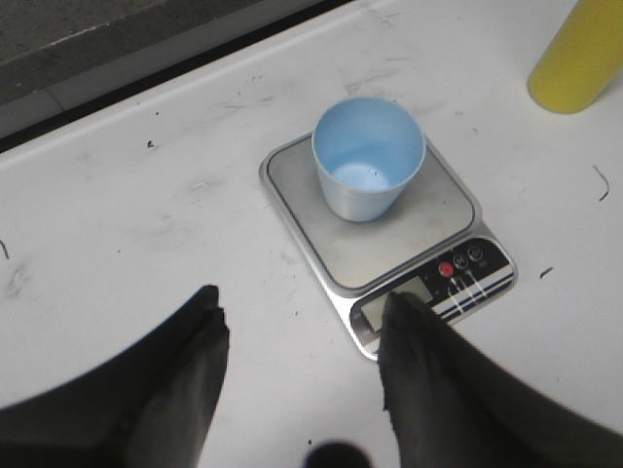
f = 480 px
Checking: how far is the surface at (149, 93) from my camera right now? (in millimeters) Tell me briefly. The surface at (149, 93) sits 483 millimeters from the camera.
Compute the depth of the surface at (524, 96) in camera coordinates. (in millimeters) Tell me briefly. In this image, the depth of the surface at (524, 96) is roughly 483 millimeters.
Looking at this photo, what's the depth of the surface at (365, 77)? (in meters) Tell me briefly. The surface at (365, 77) lies at roughly 0.490 meters from the camera.
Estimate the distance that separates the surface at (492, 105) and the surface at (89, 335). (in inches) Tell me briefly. Between the surface at (492, 105) and the surface at (89, 335), the distance is 16.6 inches.
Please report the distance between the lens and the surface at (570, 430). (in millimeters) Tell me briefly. The z-distance from the camera to the surface at (570, 430) is 67 millimeters.
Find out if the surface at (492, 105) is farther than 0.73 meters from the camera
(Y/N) N
